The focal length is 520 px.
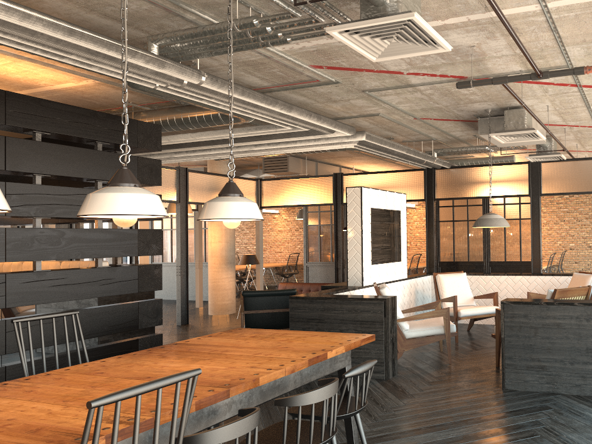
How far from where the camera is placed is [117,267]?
6.13 metres

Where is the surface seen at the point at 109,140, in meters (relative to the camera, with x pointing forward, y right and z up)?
(6.11, -1.77, 0.81)

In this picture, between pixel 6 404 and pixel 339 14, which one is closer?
pixel 6 404

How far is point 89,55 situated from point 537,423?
410 centimetres

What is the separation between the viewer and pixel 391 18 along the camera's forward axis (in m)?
3.06

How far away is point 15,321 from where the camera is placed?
349 centimetres

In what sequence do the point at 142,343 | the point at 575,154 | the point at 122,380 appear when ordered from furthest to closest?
the point at 575,154 > the point at 142,343 > the point at 122,380

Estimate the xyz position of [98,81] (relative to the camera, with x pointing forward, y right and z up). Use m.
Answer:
(6.19, -1.89, 1.42)

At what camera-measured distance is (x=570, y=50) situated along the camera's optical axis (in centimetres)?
421

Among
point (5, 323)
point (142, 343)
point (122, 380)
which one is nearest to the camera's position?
point (122, 380)

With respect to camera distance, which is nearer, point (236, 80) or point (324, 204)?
point (236, 80)

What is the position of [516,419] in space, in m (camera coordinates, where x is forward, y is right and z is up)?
(3.74, 1.66, -1.54)

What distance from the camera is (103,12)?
4.40 metres

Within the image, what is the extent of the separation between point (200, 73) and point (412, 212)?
431 inches

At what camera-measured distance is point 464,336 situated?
23.5 ft

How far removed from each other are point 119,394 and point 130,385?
3.77 ft

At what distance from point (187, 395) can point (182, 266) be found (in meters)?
8.51

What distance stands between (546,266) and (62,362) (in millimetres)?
9322

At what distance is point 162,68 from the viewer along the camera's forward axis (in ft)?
14.3

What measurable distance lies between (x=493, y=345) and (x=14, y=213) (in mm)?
5166

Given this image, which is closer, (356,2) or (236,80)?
(356,2)

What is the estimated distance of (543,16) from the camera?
3.61 m

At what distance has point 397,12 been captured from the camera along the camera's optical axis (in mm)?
3097
